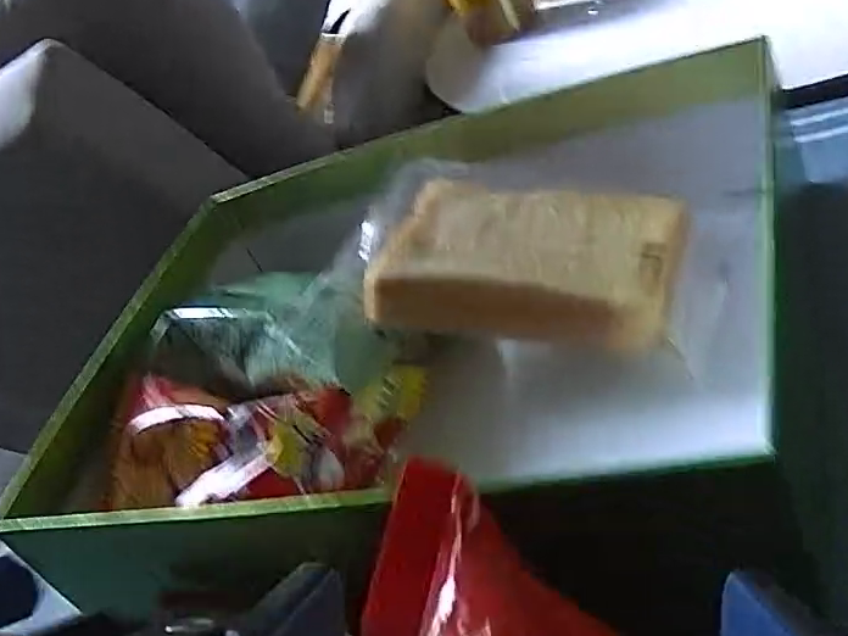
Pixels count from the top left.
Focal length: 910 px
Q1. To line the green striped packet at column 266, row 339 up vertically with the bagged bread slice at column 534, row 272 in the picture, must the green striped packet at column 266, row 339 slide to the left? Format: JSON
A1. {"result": "no"}

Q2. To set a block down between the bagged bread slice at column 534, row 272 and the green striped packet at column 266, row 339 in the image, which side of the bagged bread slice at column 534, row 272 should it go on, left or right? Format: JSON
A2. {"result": "left"}

